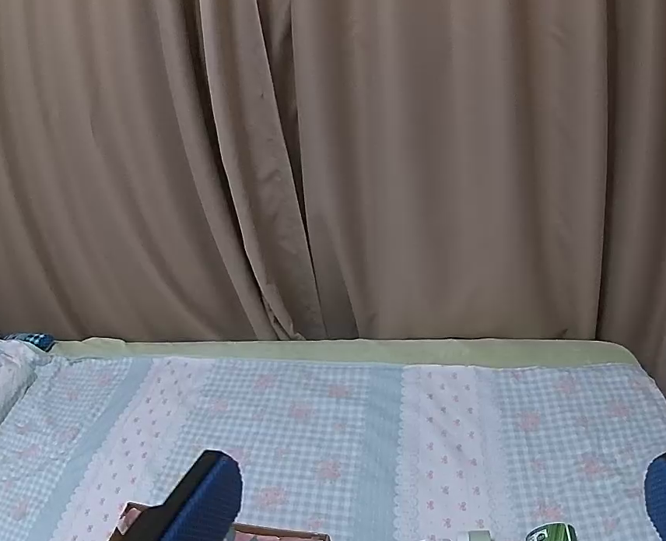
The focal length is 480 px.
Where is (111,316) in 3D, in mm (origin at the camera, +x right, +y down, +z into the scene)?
(-613, 108, 1200)

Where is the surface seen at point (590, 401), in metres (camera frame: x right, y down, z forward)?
(0.476, 0.243, 0.770)

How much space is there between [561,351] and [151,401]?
89.9cm

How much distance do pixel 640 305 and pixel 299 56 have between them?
34.10 inches

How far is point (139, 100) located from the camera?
2.909ft

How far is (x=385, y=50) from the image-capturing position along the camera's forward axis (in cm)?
75.0

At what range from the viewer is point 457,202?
0.879 metres

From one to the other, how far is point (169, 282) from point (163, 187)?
0.248m

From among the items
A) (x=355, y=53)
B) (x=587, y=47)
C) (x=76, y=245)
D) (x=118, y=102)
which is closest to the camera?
(x=587, y=47)

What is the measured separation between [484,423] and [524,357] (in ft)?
0.707

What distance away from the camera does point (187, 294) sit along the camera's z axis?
3.689 ft

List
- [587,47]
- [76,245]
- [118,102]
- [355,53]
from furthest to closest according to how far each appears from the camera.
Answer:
[76,245], [118,102], [355,53], [587,47]

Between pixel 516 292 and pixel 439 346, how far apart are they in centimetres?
20.4

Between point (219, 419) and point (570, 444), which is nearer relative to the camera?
point (570, 444)

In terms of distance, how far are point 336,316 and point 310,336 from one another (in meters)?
0.085

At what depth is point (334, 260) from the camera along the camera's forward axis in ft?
3.290

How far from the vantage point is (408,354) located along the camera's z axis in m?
0.988

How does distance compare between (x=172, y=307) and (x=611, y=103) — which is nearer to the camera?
(x=611, y=103)

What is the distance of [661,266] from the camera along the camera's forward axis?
83.0 centimetres

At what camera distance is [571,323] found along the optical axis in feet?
3.068

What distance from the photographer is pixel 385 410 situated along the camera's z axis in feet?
2.786

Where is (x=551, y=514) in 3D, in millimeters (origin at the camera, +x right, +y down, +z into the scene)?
(311, 362, 583)

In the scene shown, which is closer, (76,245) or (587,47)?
(587,47)
